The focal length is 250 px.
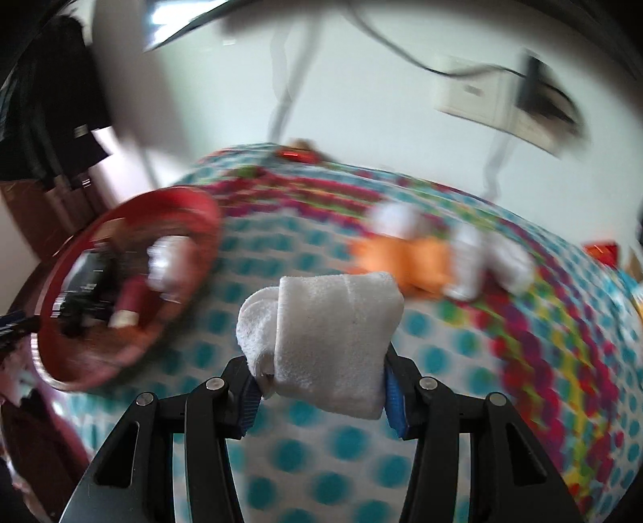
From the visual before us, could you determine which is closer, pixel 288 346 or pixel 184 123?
pixel 288 346

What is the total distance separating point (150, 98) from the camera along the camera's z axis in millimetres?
475

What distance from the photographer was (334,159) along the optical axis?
0.396m

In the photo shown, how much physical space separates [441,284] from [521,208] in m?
0.249

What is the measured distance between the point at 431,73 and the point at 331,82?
0.496ft

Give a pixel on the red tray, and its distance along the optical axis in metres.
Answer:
[192, 213], 0.320 metres

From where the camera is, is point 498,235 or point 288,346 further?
point 498,235

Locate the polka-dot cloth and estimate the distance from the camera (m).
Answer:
(442, 363), 0.164 m

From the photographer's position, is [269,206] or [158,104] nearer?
[269,206]

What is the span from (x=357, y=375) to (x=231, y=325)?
143mm

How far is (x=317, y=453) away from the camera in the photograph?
0.425ft

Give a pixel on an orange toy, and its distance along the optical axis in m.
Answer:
(402, 257), 0.184 m

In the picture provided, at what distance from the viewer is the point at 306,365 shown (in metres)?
0.085

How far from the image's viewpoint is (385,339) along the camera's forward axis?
95 millimetres

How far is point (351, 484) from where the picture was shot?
11.3 centimetres

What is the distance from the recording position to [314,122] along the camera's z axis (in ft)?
1.181

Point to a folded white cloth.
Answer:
(334, 330)

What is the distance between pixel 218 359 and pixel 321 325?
13.0cm

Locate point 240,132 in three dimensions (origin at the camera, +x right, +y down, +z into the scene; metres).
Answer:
(-0.171, -0.299, 0.445)

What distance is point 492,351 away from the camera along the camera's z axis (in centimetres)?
16.2

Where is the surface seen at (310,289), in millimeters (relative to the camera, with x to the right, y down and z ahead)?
(-4, 6, 94)
